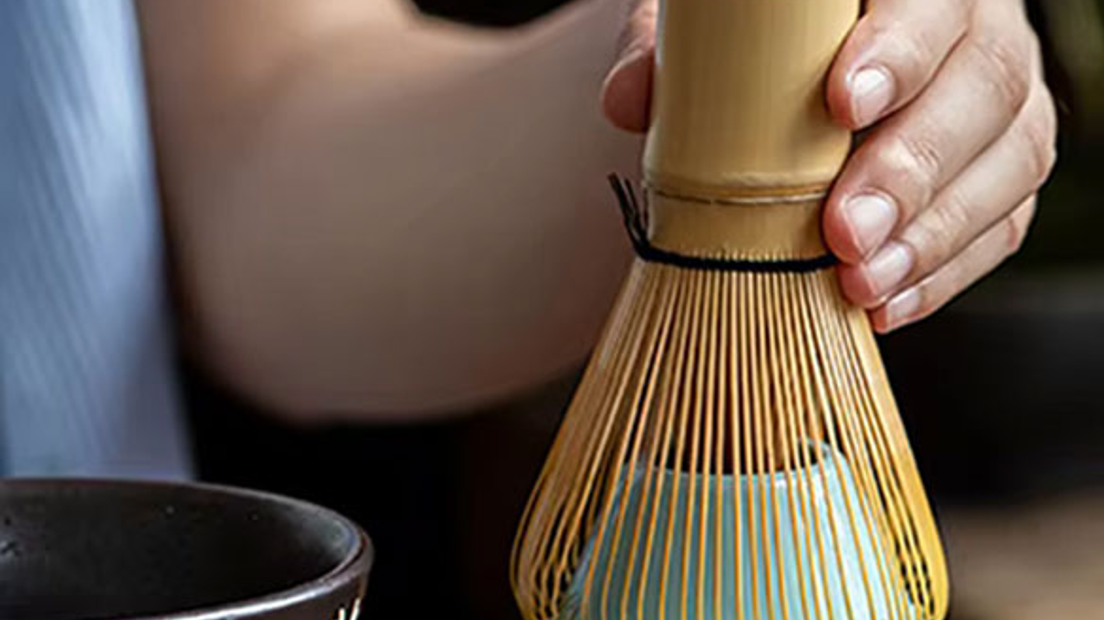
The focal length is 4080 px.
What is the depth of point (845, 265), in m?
0.605
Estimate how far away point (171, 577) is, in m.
0.610
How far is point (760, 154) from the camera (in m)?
0.594
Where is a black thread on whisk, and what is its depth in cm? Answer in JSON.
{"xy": [698, 258], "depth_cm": 60.2}
